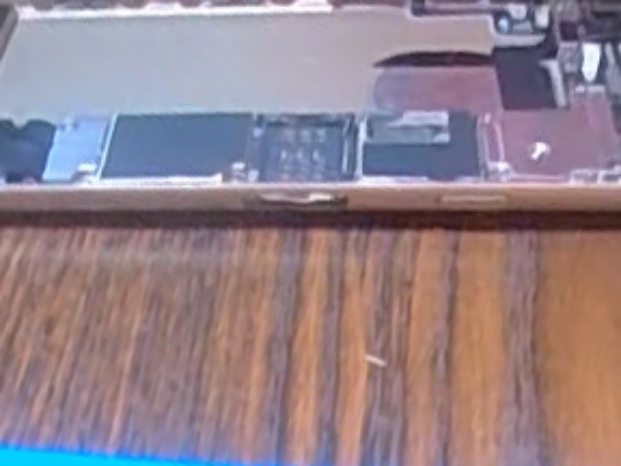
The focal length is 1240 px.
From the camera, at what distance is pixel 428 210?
7.29 inches

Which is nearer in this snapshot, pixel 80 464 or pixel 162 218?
pixel 80 464

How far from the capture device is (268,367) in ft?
0.536

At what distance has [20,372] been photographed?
165 mm

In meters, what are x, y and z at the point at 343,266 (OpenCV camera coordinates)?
(0.005, 0.005, 0.182)

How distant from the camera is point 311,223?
0.187 m

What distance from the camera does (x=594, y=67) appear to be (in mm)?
216

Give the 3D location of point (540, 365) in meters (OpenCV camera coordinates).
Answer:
(0.030, 0.017, 0.163)

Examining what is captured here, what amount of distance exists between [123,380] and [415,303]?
0.042 metres

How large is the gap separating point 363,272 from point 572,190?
3.2cm

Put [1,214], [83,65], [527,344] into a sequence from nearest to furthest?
[527,344]
[1,214]
[83,65]

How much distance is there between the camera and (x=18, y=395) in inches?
6.34

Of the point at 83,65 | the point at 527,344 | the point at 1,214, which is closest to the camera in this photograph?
the point at 527,344

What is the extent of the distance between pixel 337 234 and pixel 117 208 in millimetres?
33

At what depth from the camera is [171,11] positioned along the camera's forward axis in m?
0.237

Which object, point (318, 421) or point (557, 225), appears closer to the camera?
point (318, 421)

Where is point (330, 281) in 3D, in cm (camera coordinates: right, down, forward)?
(0.3, 0.7, 18.0)

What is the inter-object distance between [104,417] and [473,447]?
4.7 centimetres

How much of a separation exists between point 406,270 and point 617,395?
0.117ft

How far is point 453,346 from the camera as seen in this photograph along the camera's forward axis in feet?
0.549

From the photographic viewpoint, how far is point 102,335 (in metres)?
0.169

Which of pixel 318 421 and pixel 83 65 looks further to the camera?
pixel 83 65
